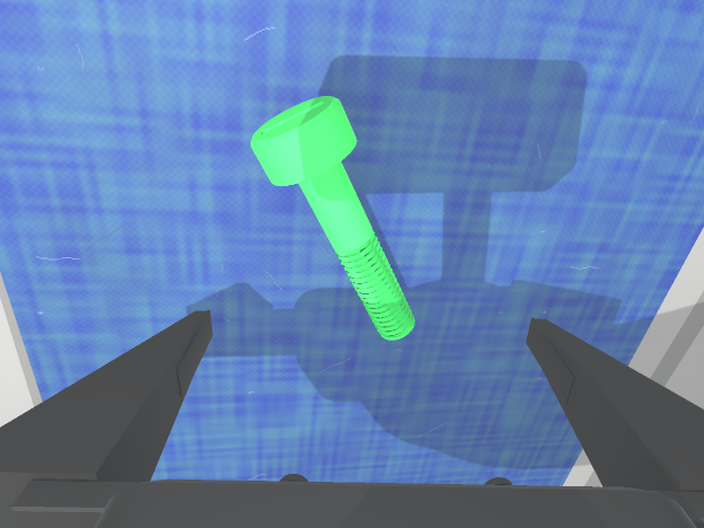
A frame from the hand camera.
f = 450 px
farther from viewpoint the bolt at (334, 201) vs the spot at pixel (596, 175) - The spot at pixel (596, 175)
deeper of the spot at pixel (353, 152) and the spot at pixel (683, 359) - The spot at pixel (683, 359)
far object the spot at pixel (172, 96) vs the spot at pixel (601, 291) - The spot at pixel (601, 291)
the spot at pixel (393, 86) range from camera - 151mm
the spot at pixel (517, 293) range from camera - 205mm
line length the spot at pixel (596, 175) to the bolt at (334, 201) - 110mm
